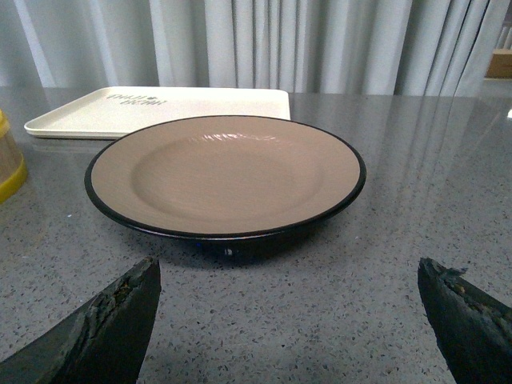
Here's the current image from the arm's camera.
**does the plate at pixel x=209, y=178 fall within 410 mm of gripper tips
Answer yes or no.**
yes

**How much do the fingers need to go left or right to get in line with the wooden steamer basket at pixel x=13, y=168?**
I need to move sideways to line up with the wooden steamer basket, and the move is 252 mm to the left.

**Tool tip moves 500 mm along its heading. Still short of the wooden steamer basket afterwards? Answer yes or no.**
no

